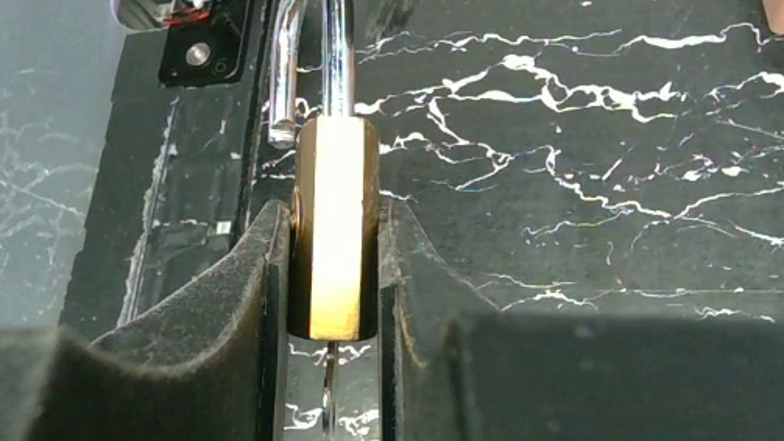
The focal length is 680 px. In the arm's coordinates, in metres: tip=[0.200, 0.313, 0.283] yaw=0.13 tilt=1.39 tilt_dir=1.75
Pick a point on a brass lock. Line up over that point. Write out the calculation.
Brass lock: at (334, 198)
Spot straight below the gripper: (339, 216)
Error right in the image ≈ 0.007 m
Error up in the image ≈ -0.007 m, after correcting for the viewing angle (in raw pixels, the point is above the landing spot)
Image right, in the arm's axes = (cos(yaw), sin(yaw)) = (cos(0.13), sin(0.13)) = (0.992, 0.130)
Image up, in the arm's axes = (-sin(yaw), cos(yaw)) = (-0.130, 0.992)
Move = error right × image right + error up × image up = 0.007 × (0.992, 0.130) + (-0.007) × (-0.130, 0.992) = (0.008, -0.006) m
Goal = tip + move = (0.200, 0.313) + (0.008, -0.006) = (0.208, 0.307) m
Distance to move = √(0.008² + (-0.006)²) = 0.010 m
Lined up before the move (within 0.02 m)? 0.010 < 0.02, so yes
